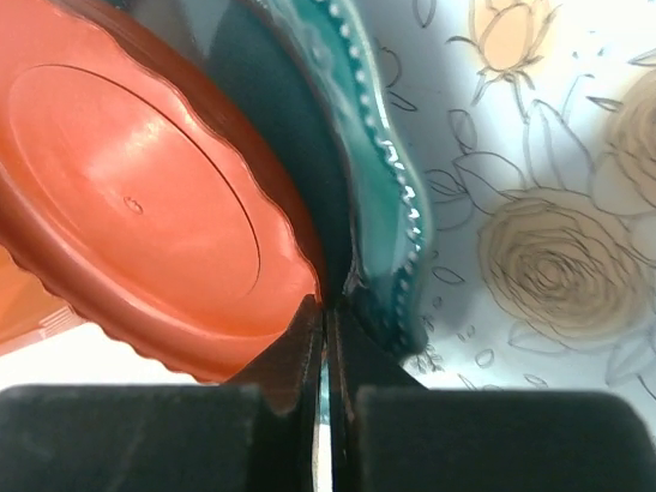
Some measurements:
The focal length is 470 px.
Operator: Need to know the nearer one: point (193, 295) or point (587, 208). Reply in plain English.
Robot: In the comparison between point (193, 295) and point (587, 208), the closer to the camera is point (587, 208).
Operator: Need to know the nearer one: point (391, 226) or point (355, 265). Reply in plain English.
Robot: In the comparison between point (391, 226) and point (355, 265), the closer to the camera is point (391, 226).
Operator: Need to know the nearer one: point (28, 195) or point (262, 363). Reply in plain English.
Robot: In the comparison between point (28, 195) and point (262, 363), the closer to the camera is point (262, 363).
